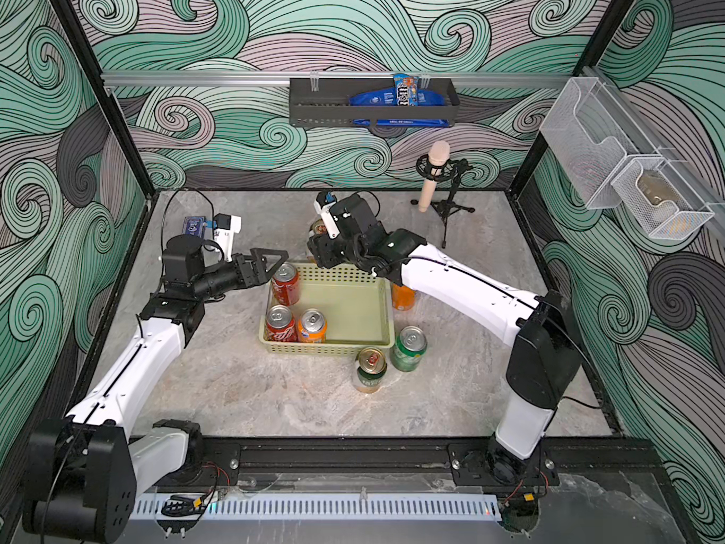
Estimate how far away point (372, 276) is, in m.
0.622
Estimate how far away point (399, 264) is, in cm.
57.7
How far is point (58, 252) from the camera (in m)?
0.844
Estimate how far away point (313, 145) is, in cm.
115.2
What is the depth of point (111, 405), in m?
0.440
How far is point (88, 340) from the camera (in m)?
0.951
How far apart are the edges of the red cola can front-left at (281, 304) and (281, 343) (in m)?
0.082
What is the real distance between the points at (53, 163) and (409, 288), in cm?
78.0
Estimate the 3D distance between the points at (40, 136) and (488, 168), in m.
1.197
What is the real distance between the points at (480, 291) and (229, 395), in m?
0.592
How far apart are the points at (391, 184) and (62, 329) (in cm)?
97.1
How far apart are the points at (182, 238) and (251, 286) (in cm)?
14.8
